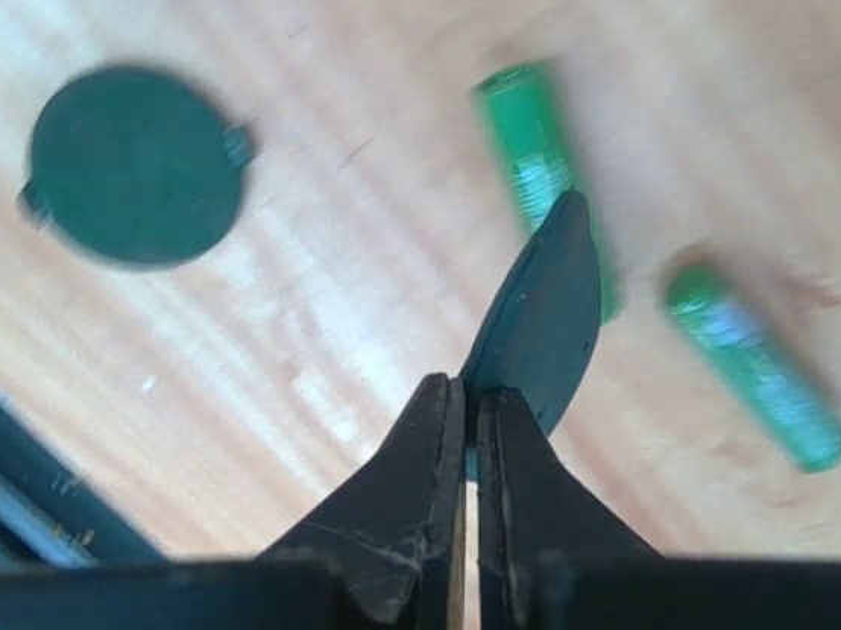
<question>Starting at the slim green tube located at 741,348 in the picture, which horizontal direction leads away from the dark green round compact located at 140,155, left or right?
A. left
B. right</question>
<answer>B</answer>
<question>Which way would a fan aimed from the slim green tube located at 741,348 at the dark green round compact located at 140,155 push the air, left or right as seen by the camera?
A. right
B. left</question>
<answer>B</answer>
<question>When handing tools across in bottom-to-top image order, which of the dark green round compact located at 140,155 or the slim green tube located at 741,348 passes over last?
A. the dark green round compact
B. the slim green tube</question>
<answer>A</answer>
